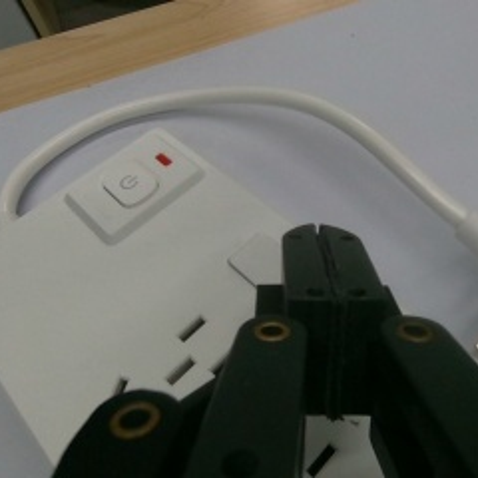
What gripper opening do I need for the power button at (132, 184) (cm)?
1.4cm.
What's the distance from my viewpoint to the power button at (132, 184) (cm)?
13.8cm.
